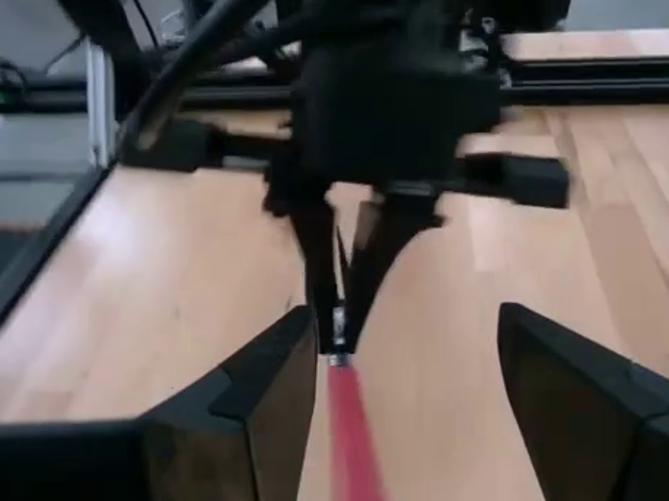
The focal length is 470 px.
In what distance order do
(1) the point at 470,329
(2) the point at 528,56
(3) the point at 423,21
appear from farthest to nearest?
(2) the point at 528,56 > (1) the point at 470,329 > (3) the point at 423,21

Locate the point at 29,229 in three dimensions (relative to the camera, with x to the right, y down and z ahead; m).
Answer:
(-0.295, -0.020, 0.470)

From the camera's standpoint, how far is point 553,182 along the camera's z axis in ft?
0.61

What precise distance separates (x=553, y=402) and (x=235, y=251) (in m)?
0.37

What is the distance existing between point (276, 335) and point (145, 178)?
481 mm

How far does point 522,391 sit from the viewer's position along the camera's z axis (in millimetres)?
89

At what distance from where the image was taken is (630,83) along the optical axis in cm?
52.2

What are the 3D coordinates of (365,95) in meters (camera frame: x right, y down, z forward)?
(0.010, -0.047, 0.143)

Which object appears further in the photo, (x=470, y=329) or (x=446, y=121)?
(x=470, y=329)

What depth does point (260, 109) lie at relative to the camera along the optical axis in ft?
1.93

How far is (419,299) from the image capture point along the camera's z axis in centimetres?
36.4

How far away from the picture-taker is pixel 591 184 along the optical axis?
17.00 inches

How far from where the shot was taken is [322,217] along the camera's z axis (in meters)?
0.19

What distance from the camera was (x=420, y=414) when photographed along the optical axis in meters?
0.30

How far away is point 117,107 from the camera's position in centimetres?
54.6

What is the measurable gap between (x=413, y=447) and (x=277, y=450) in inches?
9.21

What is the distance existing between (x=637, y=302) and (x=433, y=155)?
281 millimetres

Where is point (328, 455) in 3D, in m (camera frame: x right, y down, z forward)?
(-0.003, 0.126, 0.288)

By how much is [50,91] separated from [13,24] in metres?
2.95

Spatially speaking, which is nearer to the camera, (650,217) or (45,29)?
(650,217)

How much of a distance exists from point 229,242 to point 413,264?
16.7cm

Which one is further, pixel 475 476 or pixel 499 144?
pixel 499 144

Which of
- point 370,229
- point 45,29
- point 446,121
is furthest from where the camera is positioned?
point 45,29
